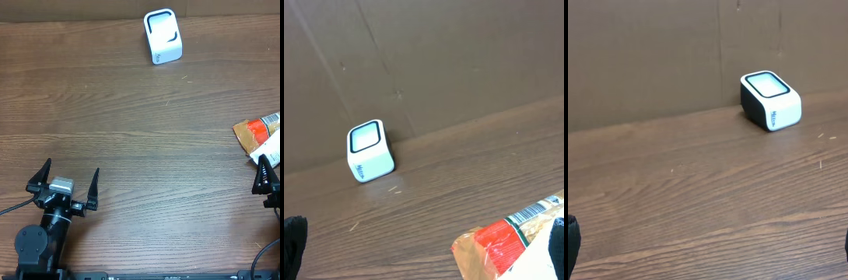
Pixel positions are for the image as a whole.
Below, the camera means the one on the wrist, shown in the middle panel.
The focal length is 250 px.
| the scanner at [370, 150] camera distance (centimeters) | 53.0 |
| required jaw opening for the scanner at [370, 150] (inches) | 3.8 |
